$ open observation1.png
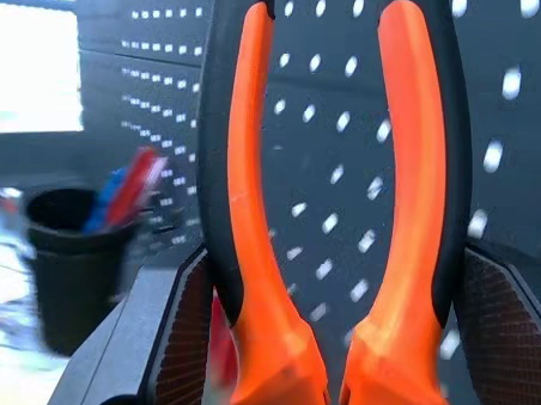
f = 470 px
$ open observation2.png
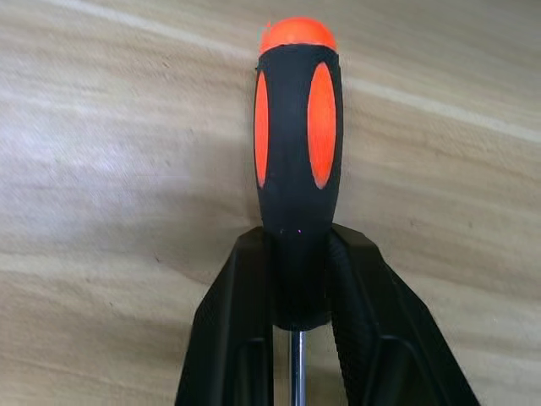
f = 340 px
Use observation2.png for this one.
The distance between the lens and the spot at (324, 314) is 92 millimetres.
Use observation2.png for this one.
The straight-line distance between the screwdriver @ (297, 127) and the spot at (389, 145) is 53 millimetres.
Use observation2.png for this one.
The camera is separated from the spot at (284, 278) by 89 millimetres.
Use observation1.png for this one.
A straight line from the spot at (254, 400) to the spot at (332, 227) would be 146 millimetres long.
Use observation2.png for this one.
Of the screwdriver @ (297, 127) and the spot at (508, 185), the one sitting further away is the spot at (508, 185).
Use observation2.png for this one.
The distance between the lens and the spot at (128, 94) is 103 millimetres.
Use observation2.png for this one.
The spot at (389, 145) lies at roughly 122 millimetres from the camera.
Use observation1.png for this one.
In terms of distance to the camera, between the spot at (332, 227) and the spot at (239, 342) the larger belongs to the spot at (332, 227).
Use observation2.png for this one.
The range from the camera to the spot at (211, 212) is 105 millimetres.
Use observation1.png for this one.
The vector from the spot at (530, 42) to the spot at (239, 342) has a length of 127 millimetres.
